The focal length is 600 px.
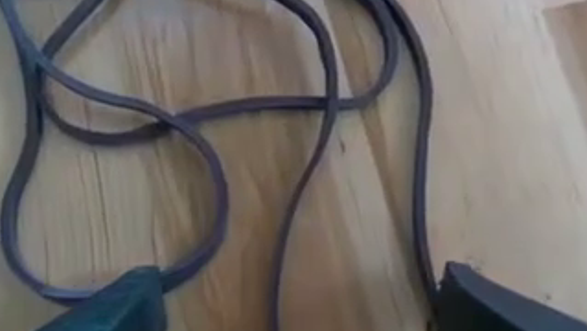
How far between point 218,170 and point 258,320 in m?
0.029

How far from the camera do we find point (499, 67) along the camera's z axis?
0.129m

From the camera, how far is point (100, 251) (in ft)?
0.352

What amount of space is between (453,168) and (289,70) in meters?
0.038

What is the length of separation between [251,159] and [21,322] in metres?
0.052

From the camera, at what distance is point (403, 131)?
0.123 m

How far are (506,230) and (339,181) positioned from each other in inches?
1.39

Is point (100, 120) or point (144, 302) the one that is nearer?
point (144, 302)

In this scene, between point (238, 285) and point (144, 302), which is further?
point (238, 285)

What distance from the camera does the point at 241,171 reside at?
0.115 meters

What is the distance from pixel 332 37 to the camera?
0.124 metres

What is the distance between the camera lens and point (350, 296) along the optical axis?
114 mm

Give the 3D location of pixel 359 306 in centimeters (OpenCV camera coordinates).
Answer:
(1.2, 2.7, 11.4)

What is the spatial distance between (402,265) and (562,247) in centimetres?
3.4

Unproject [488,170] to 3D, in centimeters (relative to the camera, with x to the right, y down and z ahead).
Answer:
(3.9, 0.1, 12.4)

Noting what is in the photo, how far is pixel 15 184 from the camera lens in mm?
106

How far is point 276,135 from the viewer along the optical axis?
118 mm

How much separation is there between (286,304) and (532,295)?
4.9cm

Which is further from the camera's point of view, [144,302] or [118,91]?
[118,91]

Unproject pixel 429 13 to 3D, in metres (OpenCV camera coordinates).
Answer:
(0.028, -0.032, 0.129)

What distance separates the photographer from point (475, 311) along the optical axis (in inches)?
3.53
